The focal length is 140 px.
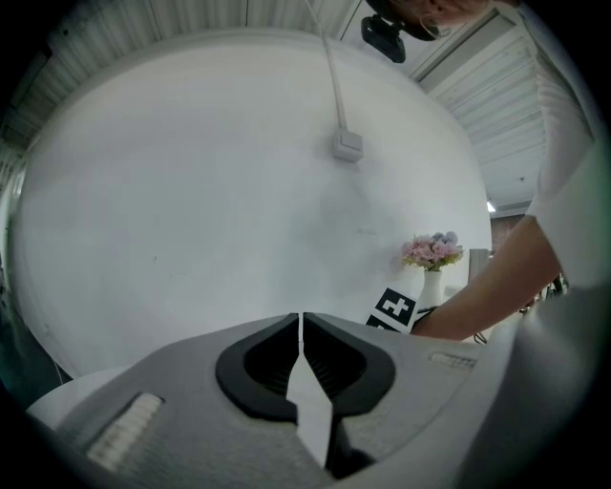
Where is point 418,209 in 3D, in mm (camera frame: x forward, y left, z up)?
(484, -468, 134)

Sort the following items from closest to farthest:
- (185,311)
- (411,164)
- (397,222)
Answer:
(185,311)
(397,222)
(411,164)

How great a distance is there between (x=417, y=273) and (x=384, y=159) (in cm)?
45.3

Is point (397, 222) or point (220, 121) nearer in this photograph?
point (220, 121)

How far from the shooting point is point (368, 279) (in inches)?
16.10

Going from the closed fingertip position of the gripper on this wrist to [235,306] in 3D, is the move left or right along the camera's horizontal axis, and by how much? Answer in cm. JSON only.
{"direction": "left", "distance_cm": 17.4}

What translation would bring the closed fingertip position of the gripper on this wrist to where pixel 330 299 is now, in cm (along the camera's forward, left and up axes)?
(26.6, -6.8, -10.3)

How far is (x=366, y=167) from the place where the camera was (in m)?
0.428

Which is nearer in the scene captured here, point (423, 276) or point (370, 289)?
point (370, 289)

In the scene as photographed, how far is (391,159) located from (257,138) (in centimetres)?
48.9

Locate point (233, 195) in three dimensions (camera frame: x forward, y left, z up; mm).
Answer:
(332, 174, 119)

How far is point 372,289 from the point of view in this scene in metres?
0.411

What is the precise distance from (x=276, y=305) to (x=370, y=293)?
0.285m

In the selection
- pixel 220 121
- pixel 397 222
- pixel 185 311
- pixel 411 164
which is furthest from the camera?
pixel 411 164

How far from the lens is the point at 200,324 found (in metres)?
0.293

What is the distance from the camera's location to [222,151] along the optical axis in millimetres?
327

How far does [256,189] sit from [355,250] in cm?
32.0

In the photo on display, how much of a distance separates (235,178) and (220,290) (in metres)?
0.287

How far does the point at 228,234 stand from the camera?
0.326 metres

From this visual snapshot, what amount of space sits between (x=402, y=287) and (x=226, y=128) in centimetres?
77.5

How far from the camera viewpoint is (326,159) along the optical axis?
0.396m

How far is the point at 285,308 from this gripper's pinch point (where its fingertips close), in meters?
0.267

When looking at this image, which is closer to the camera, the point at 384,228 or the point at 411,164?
the point at 384,228

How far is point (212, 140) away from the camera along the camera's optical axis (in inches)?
12.59

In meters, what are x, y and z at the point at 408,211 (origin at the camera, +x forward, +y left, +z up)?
(0.466, -0.396, 0.118)

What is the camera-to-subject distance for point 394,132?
1.583ft

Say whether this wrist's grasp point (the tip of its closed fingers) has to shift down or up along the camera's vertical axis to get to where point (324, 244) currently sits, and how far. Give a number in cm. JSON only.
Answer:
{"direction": "up", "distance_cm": 4.7}
